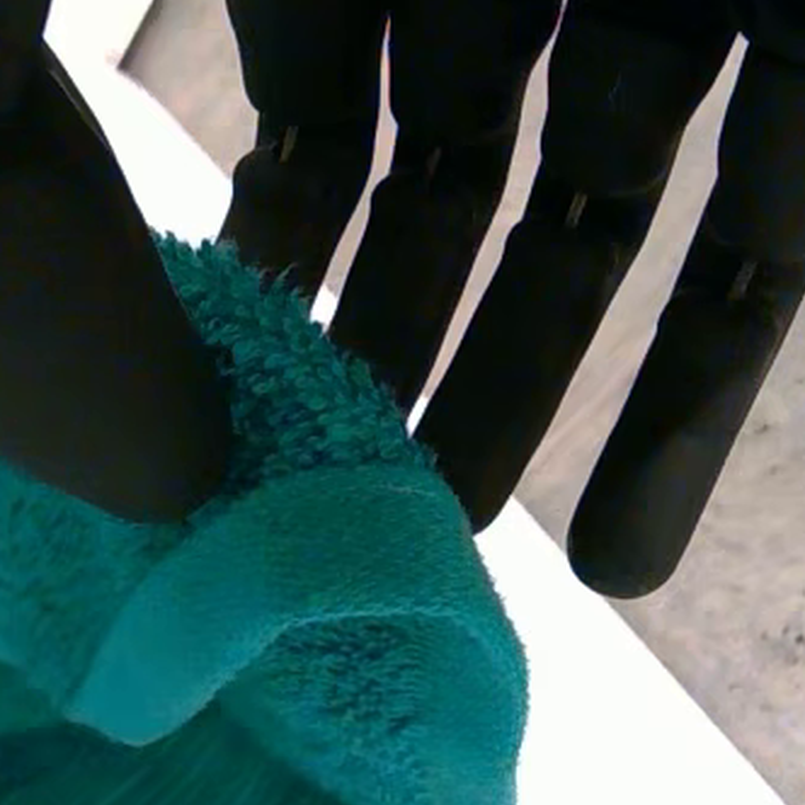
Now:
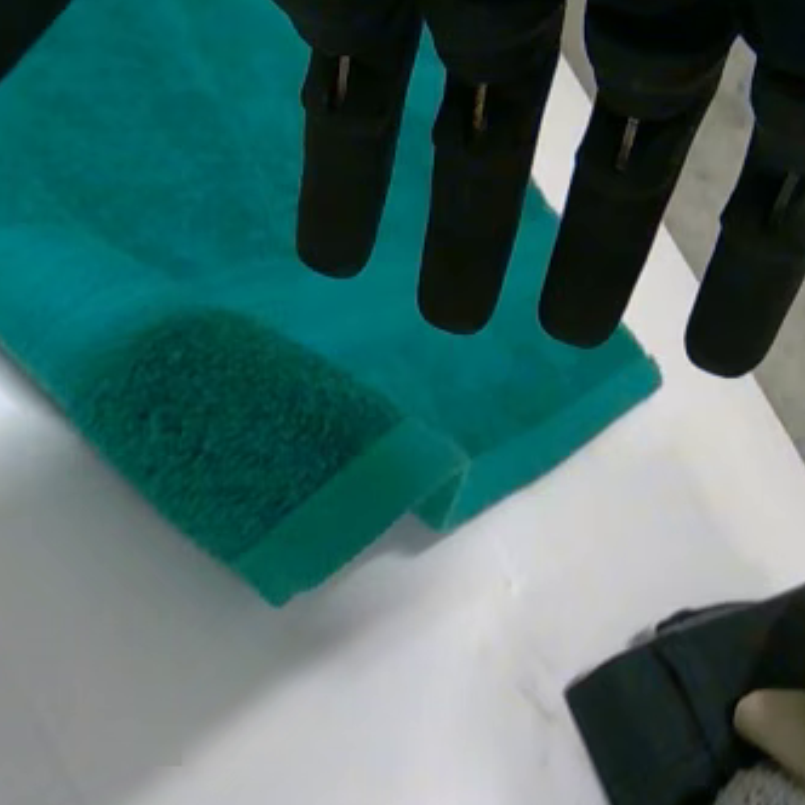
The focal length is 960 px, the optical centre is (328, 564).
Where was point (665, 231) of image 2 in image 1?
[741, 758]
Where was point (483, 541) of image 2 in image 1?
out of view
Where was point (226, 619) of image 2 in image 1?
out of view
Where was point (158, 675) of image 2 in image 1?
out of view
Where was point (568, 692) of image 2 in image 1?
out of view
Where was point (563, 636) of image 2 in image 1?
out of view
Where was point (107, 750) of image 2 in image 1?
out of view
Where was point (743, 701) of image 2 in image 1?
out of view
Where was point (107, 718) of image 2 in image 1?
out of view
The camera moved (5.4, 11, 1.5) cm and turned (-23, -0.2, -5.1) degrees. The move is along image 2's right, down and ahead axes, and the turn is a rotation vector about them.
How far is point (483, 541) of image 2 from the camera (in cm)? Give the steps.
Same point in image 1: out of view, so can't triangulate
Depth ≈ 32.2 cm
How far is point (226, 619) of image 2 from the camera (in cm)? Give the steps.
Same point in image 1: out of view, so can't triangulate
Depth ≈ 23.9 cm
